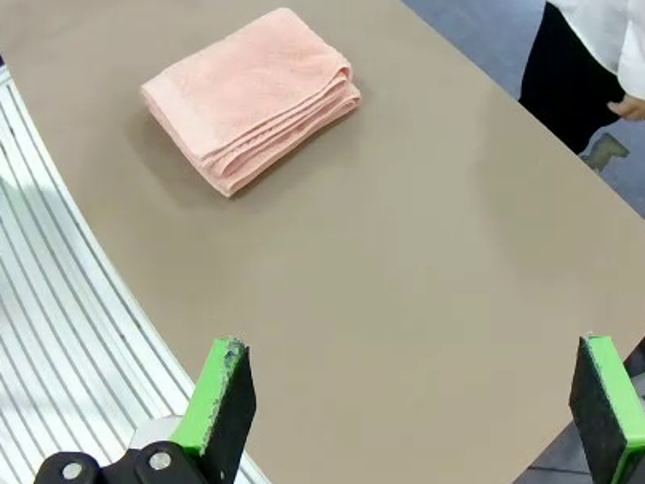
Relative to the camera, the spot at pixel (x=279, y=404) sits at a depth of 64.4 centimeters.
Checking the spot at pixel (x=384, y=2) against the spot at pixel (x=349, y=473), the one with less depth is the spot at pixel (x=349, y=473).
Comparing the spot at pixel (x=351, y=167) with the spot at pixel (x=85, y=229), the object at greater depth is the spot at pixel (x=85, y=229).
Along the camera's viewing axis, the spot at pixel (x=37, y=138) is 96.5 centimeters out.
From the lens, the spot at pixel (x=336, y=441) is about 62.6 centimeters away.
